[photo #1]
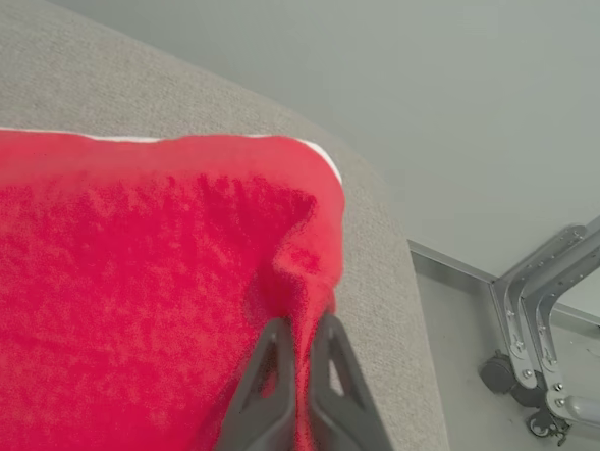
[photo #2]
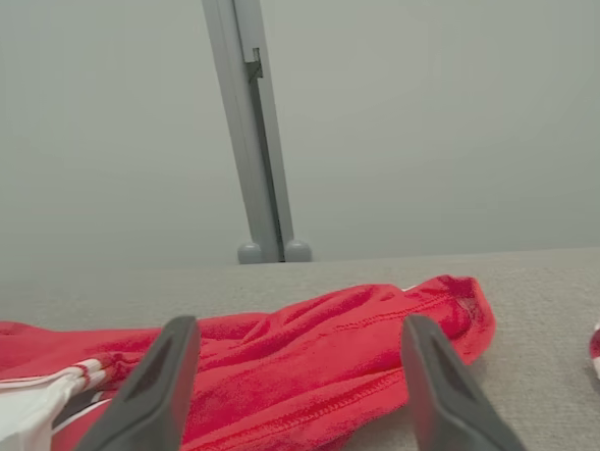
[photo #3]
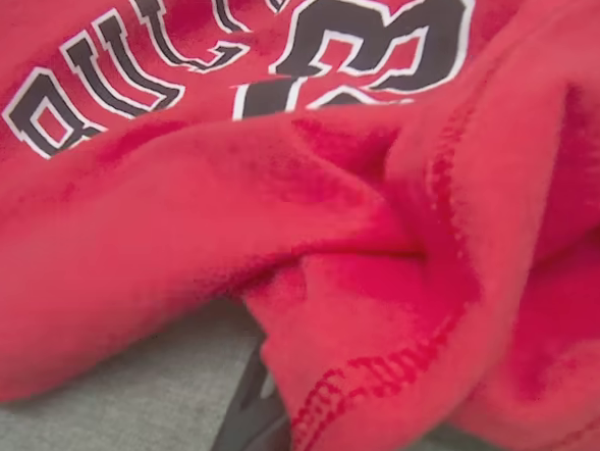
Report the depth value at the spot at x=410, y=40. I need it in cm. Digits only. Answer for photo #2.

61.0

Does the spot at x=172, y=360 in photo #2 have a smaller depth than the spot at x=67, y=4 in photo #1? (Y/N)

Y

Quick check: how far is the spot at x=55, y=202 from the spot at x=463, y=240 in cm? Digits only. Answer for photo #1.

74.6

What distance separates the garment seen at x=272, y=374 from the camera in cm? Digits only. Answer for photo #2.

21.3

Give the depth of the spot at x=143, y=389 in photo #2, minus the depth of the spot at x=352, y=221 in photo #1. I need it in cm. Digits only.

-20.1

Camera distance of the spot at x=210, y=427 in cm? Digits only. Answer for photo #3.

9.7

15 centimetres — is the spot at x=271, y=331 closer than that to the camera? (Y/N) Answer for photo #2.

N

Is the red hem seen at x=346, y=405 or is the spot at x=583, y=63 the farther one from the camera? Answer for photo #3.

spot at x=583, y=63

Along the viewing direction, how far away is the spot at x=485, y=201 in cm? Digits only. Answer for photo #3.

7.9

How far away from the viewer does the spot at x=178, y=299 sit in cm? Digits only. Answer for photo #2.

36.8

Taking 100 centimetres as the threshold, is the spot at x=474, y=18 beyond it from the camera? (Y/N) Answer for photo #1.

N

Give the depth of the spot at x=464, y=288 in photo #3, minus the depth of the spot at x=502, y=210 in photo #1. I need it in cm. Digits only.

-67.9

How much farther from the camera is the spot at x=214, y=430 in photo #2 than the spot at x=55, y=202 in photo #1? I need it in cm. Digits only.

5.6

